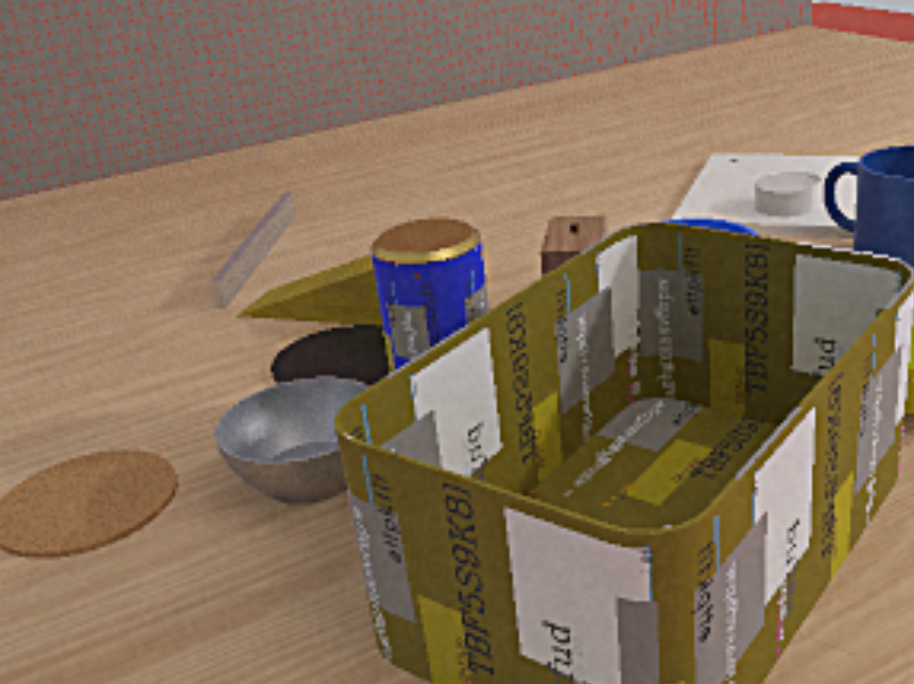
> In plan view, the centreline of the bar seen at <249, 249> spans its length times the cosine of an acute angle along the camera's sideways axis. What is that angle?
83 degrees.
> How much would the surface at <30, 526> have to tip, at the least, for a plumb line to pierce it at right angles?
0 degrees.
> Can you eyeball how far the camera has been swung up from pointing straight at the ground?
64 degrees.
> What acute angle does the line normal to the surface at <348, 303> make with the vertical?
90 degrees.
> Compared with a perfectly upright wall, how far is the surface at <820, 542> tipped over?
0 degrees.
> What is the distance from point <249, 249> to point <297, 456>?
34.4 cm.
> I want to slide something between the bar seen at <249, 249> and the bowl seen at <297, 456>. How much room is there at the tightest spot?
24.3 cm.
